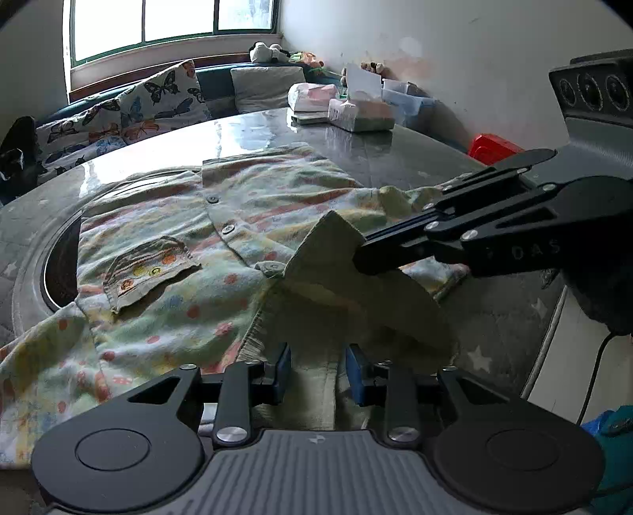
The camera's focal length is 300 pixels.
**Tell me the distance from the viewpoint to the round table near [277, 131]. Use m. No need to be exact.**
0.50 m

**I'd like the distance from the camera to point [99, 256]. Use m. No need to be exact.**
0.23 m

**Say which is more distant from the camera: point [382, 386] or the collar near [356, 285].**
the collar near [356, 285]

**How much farther from the camera is point [210, 186] than point [490, 313], in m? No need to be exact.**
0.11 m

